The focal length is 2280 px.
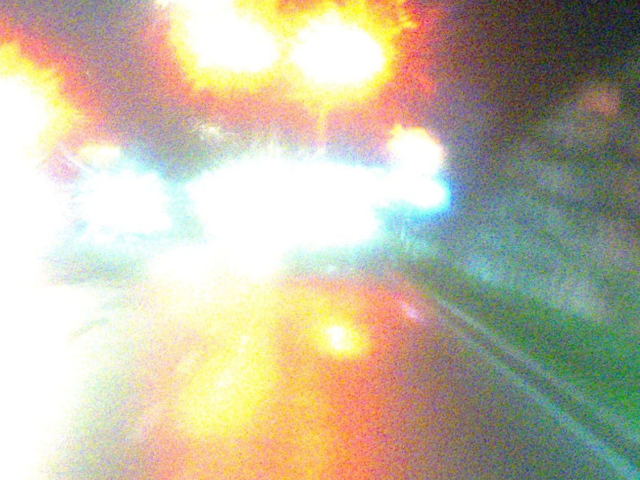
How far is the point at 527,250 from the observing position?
68952 mm

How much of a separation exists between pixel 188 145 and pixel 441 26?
13056 mm

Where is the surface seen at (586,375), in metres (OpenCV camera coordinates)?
(2.36, 1.19, 20.19)

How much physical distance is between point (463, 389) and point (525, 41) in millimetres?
50507

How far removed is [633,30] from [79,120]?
30679mm

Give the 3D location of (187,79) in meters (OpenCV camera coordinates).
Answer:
(-4.55, -5.47, 78.67)

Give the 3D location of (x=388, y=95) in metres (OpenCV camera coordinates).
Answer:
(2.07, -4.35, 69.10)

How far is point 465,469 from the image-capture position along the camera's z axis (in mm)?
13446

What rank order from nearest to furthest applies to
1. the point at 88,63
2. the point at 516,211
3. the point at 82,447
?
1. the point at 82,447
2. the point at 516,211
3. the point at 88,63

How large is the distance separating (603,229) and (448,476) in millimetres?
14700

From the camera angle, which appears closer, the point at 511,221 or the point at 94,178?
the point at 511,221

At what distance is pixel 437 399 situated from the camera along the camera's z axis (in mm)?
18220

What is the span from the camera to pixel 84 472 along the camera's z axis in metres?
13.2

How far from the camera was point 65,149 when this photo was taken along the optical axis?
78362 millimetres

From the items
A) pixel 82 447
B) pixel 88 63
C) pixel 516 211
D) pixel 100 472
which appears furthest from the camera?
pixel 88 63

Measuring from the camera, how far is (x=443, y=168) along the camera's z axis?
227ft

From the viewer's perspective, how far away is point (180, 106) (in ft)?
258

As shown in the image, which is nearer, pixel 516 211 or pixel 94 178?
pixel 516 211

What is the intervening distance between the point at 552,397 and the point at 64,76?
60.4 meters

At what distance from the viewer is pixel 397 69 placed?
226 ft

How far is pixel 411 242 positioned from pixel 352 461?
55.2m

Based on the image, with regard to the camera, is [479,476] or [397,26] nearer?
[479,476]

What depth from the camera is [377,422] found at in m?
16.6
